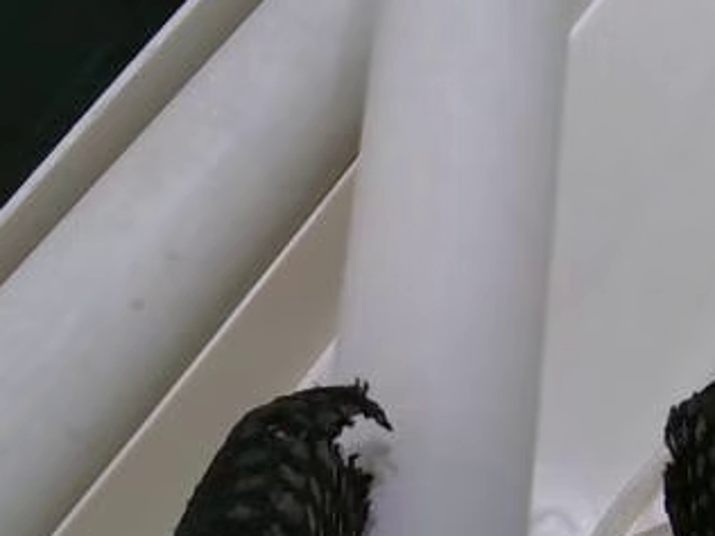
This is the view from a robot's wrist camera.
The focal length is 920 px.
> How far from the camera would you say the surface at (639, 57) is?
about 203 millimetres
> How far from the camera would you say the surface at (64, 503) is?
about 154 millimetres
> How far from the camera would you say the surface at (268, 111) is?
about 167 millimetres
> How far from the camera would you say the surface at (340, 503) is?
about 83 millimetres
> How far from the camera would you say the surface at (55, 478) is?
about 152 millimetres
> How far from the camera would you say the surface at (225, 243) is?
about 162 millimetres
